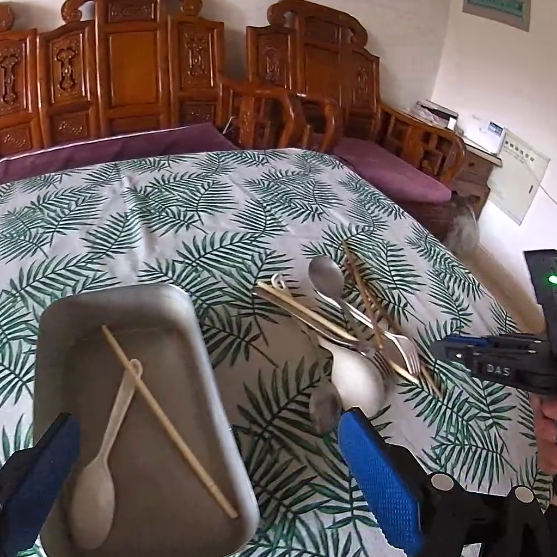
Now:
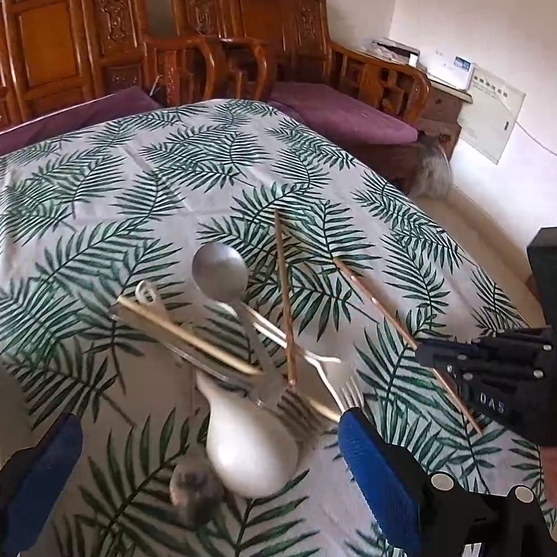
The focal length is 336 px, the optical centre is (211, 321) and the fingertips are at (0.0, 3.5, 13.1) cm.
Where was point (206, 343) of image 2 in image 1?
[323, 319]
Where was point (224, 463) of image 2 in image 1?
[345, 391]
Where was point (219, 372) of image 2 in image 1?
[333, 337]
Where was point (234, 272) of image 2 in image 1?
[337, 277]
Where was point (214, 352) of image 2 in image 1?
[329, 325]
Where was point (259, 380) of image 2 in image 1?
[359, 344]
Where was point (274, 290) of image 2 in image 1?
[358, 295]
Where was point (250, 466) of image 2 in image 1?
[362, 391]
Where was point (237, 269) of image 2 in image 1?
[339, 275]
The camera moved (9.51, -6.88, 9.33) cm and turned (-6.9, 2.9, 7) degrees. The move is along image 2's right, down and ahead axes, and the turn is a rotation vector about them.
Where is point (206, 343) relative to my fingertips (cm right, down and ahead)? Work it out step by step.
Match in image 1: (323, 319)
Lens distortion: too large to triangulate
Estimated depth ~ 22.9 cm
Right of the camera = (x - centre x) * depth / focal length = (206 - 211) * 22.9 / 336 = -0.3 cm
Down from the camera = (y - centre y) * depth / focal length = (343 - 321) * 22.9 / 336 = 1.5 cm
Offset = (right, down, depth) - fingertips = (-0.3, 1.5, 22.9) - (0.0, 3.5, 13.1) = (-0.3, -2.0, 9.8) cm
Is that point where the fingertips would close? no
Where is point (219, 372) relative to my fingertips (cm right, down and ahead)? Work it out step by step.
Match in image 1: (333, 337)
Lens distortion: too large to triangulate
Estimated depth ~ 22.1 cm
Right of the camera = (x - centre x) * depth / focal length = (219 - 211) * 22.1 / 336 = 0.5 cm
Down from the camera = (y - centre y) * depth / focal length = (372 - 321) * 22.1 / 336 = 3.4 cm
Offset = (right, down, depth) - fingertips = (0.5, 3.4, 22.1) - (0.0, 3.5, 13.1) = (0.5, -0.1, 9.0) cm
Is that point where the fingertips would close? no
